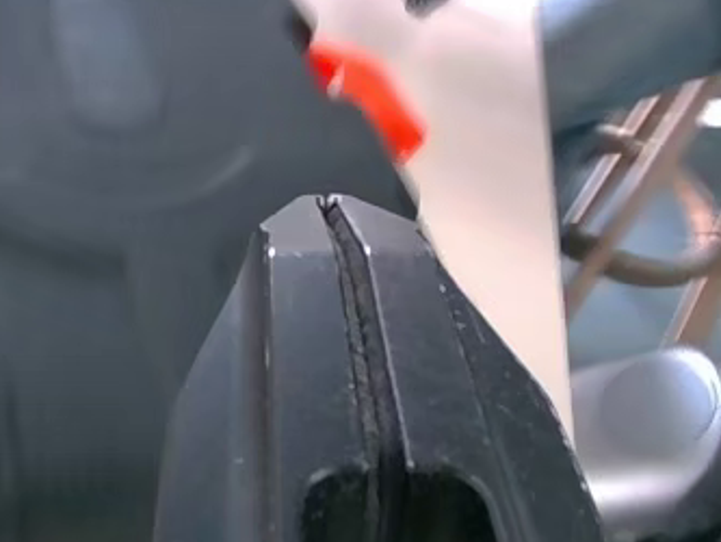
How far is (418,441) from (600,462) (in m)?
0.453

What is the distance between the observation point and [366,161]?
0.326m

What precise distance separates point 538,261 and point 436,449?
0.851 ft

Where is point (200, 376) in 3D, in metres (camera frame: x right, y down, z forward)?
(-0.013, 0.008, 0.069)

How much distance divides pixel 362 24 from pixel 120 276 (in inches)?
7.61

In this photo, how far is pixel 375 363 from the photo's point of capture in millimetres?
66

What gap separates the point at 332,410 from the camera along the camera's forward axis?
0.204ft

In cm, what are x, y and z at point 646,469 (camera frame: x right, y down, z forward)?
(14.7, 10.2, 47.7)

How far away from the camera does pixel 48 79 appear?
0.221m

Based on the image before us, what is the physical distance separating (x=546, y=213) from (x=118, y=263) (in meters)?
0.186

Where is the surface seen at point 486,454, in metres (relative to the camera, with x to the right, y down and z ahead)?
(0.009, 0.013, 0.064)

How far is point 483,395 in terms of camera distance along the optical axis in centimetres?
6.7

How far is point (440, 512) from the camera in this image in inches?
2.48

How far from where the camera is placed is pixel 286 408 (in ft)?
0.203

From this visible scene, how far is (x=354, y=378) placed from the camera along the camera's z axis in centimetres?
6.5

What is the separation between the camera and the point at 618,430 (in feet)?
1.626
